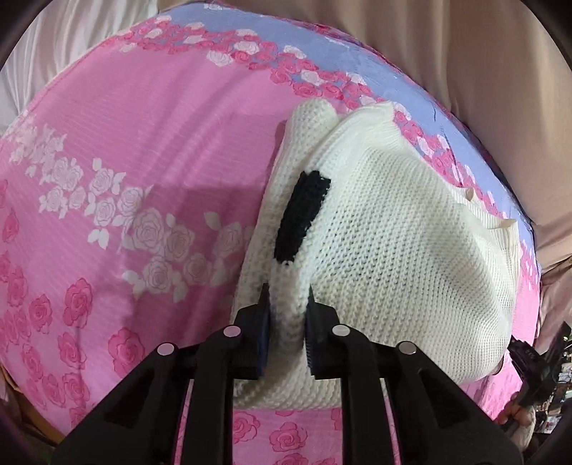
Q1. Between the white knit sweater at pixel [393, 243] and the spot at [124, 260], how far is it? Round it. Answer in a sentence.
A1. I'd say 0.18m.

Q2. How much greater is the camera distance to the spot at [306, 84] than to the spot at [351, 166]? Round it. Answer in a sentence.
A2. It's 0.08m deeper.

Q3. Determine whether the spot at [124, 260] or the pink rose bedsheet at pixel [142, 150] is closer to the camera. Tell me briefly.
A3. The spot at [124, 260], I think.

